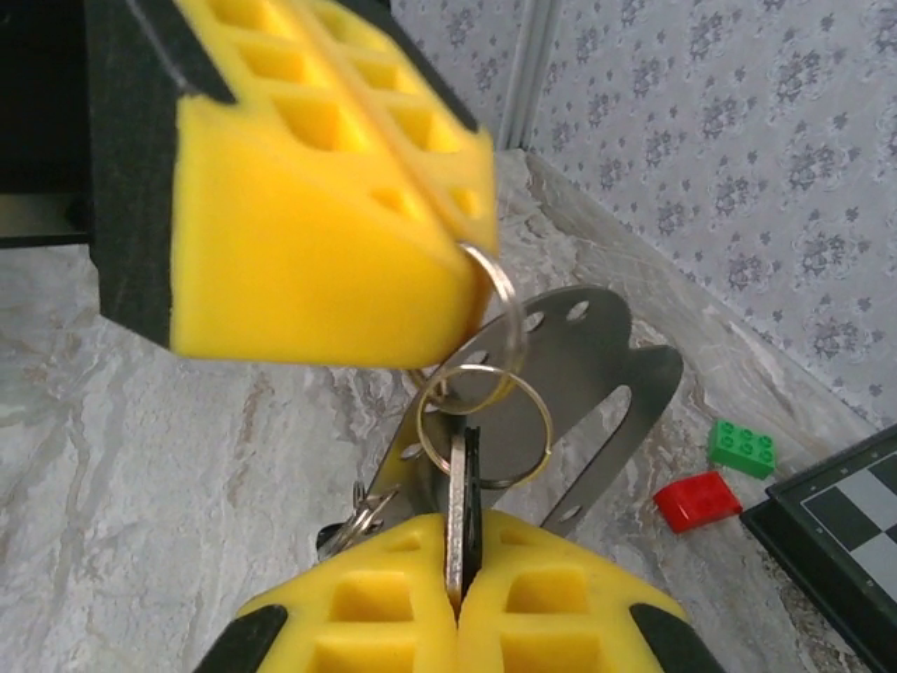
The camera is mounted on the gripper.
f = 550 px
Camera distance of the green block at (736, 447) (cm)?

45 cm

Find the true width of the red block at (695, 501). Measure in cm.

4 cm

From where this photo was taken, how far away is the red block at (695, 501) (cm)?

41 cm

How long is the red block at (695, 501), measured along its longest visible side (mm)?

55 mm

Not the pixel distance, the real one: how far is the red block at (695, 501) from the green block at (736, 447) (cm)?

8 cm

